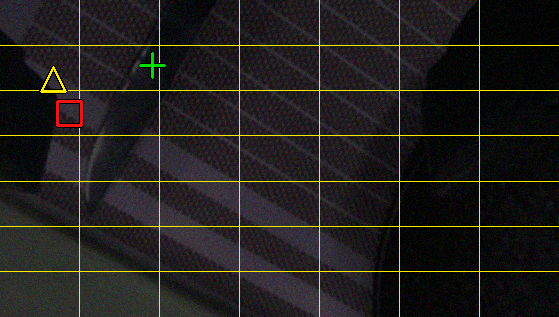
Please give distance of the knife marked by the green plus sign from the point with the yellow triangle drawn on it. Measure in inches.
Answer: 1.5
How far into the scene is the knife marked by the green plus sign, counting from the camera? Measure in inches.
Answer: 6.3
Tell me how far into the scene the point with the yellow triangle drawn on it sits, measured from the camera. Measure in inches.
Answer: 6.3
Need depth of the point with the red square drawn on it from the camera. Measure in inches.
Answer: 6.4
